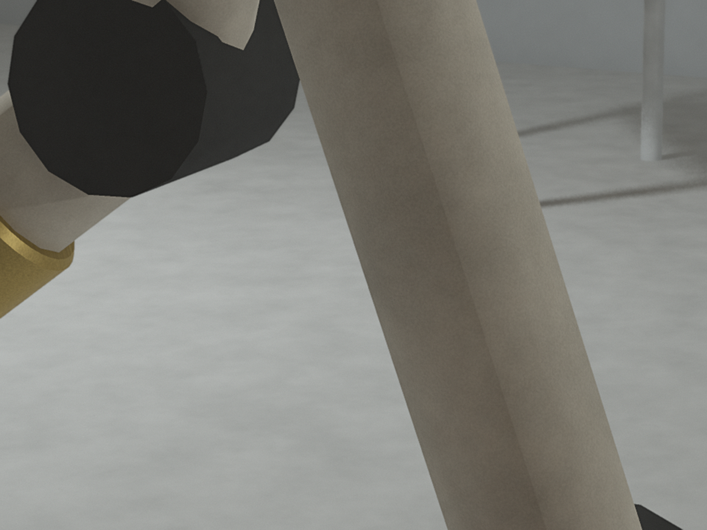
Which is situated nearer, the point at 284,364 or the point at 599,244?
the point at 284,364

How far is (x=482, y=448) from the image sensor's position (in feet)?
1.529

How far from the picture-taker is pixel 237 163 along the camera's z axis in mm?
2206

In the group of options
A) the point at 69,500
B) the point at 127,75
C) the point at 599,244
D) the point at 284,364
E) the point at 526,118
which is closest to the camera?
the point at 127,75

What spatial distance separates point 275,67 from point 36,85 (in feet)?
0.278

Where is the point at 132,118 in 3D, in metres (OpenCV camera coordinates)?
(-0.073, -0.049, 0.532)

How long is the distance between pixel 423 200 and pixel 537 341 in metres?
0.053

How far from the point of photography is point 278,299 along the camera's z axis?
1480 mm

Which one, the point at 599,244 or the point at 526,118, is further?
the point at 526,118

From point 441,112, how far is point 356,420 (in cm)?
70.4

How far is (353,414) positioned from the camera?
1154mm

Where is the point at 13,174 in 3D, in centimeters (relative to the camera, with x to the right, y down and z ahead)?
(-11.8, -3.2, 55.5)

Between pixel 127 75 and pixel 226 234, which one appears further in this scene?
pixel 226 234

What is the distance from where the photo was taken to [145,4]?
20.50 inches

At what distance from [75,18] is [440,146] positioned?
148 millimetres

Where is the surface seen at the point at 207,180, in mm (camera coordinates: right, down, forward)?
(-190, -110, 2084)

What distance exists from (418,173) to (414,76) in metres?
0.027

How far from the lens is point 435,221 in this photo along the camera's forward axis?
1.499 ft

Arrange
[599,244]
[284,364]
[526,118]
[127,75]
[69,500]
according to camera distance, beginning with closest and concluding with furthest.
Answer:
1. [127,75]
2. [69,500]
3. [284,364]
4. [599,244]
5. [526,118]

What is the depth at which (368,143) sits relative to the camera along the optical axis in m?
0.458

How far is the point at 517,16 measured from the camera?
332.5 centimetres

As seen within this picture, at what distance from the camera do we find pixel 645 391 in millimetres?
1193
